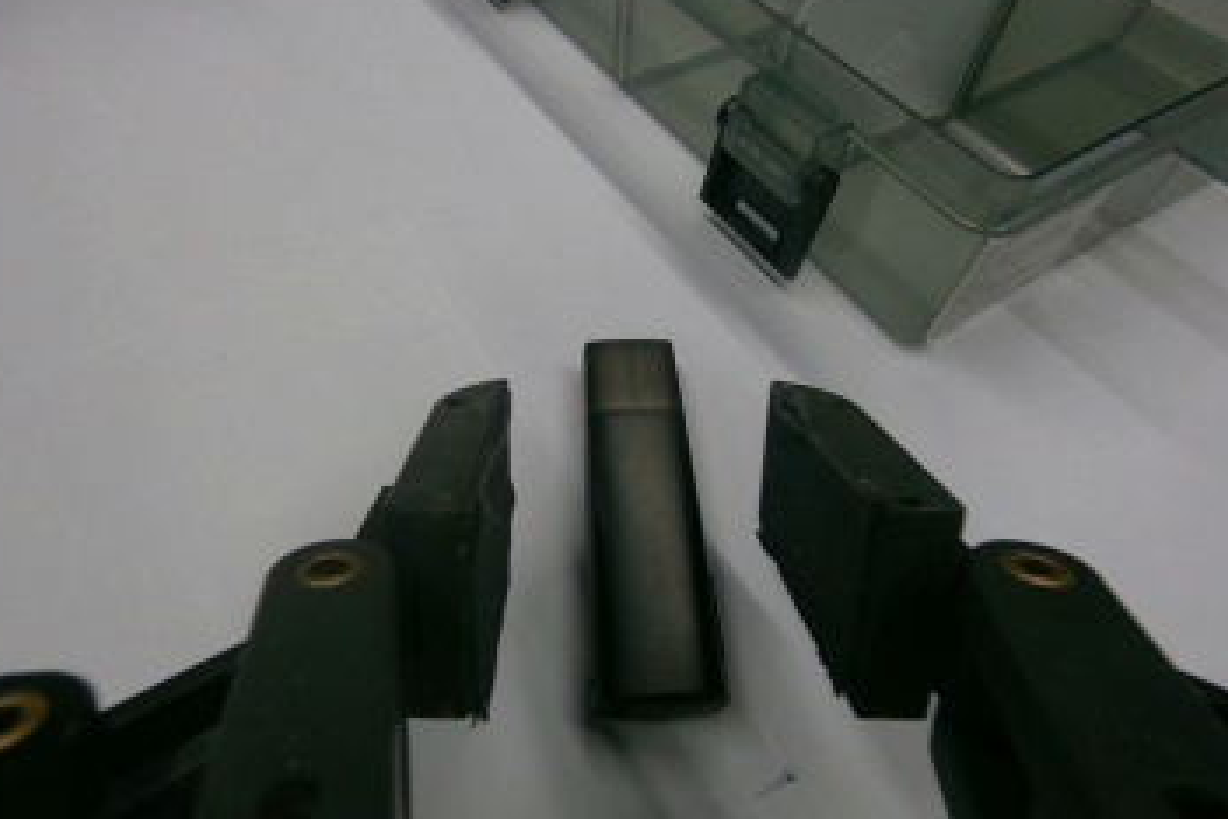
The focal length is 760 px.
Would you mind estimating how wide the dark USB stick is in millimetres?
16 millimetres.
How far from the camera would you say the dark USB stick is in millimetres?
108 millimetres.
